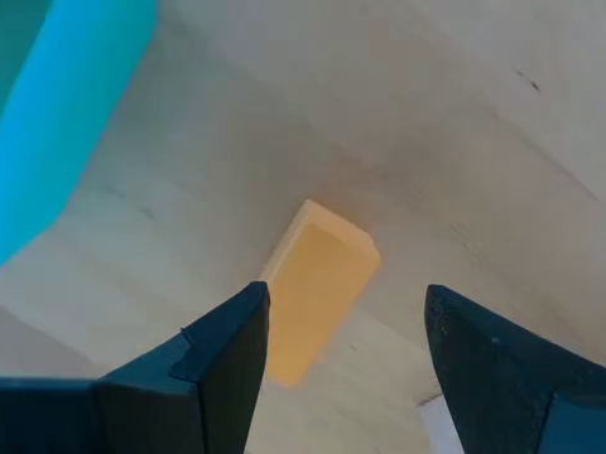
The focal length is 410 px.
lateral move to align with the orange block near x=317, y=285 - left 8 millimetres
fingertips to the green tray near x=18, y=151 - 95 millimetres
fingers to the orange block near x=317, y=285 forward along the gripper's axis - 32 millimetres
